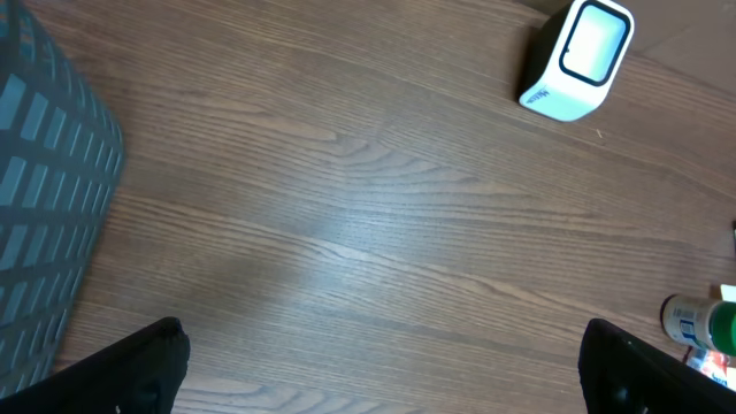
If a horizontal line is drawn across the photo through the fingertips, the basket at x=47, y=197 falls above it.
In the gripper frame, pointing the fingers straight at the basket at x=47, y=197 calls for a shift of 20.2 cm left and 2.4 cm down.
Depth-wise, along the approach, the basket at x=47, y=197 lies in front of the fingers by 14.0 cm.
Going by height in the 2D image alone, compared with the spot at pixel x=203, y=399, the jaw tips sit higher.
